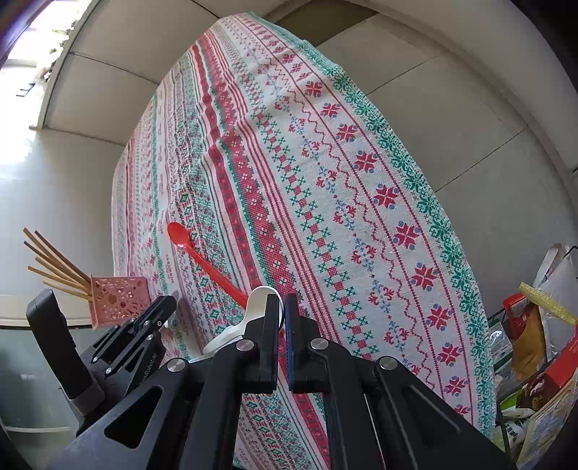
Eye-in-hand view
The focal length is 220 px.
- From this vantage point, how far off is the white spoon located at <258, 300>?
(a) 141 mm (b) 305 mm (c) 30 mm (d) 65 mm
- (a)
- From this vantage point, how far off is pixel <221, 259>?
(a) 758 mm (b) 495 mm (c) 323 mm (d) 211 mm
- (d)
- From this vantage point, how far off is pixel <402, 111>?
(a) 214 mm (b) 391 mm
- (b)
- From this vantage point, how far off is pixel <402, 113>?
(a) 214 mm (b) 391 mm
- (b)
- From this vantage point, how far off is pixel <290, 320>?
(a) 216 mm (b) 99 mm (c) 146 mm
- (b)
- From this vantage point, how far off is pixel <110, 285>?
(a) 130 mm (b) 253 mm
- (b)
